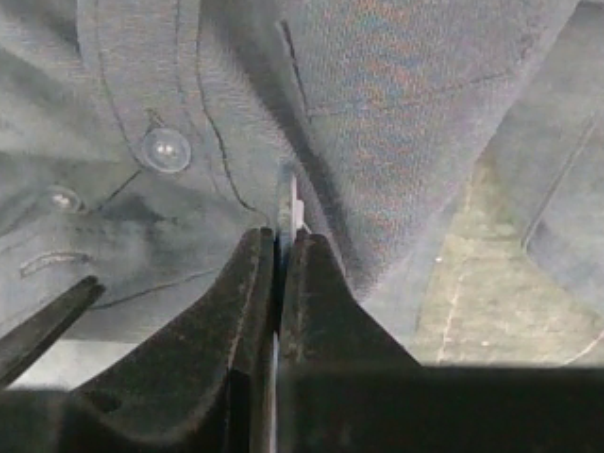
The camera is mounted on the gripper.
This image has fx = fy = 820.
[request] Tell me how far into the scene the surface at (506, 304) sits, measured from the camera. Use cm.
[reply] About 37.1 cm.
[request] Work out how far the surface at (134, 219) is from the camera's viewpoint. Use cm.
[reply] About 27.2 cm.
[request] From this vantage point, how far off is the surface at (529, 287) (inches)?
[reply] About 14.5 in.
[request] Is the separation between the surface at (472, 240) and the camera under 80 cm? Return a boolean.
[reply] True
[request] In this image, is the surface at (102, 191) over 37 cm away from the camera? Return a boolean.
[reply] False
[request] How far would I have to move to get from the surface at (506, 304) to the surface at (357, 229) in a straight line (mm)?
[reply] About 201 mm.
